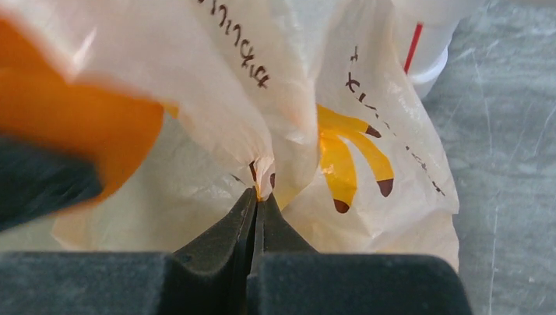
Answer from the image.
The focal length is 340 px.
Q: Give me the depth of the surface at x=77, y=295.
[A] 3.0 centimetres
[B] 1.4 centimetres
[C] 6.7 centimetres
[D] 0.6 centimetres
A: [A] 3.0 centimetres
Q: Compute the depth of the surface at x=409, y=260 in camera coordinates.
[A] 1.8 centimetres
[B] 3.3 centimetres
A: [B] 3.3 centimetres
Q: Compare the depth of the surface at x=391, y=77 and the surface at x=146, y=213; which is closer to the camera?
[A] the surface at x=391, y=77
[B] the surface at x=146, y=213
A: [A] the surface at x=391, y=77
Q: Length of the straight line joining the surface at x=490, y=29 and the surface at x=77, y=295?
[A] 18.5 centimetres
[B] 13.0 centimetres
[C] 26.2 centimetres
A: [C] 26.2 centimetres
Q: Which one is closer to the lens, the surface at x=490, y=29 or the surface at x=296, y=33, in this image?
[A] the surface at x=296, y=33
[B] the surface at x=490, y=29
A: [A] the surface at x=296, y=33
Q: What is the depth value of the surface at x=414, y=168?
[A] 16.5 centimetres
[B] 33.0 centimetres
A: [A] 16.5 centimetres
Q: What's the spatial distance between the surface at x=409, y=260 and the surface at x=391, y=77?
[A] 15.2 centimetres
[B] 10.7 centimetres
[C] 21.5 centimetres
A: [A] 15.2 centimetres
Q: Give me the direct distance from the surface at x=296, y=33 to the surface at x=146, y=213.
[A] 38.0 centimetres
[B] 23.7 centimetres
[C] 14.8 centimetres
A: [C] 14.8 centimetres
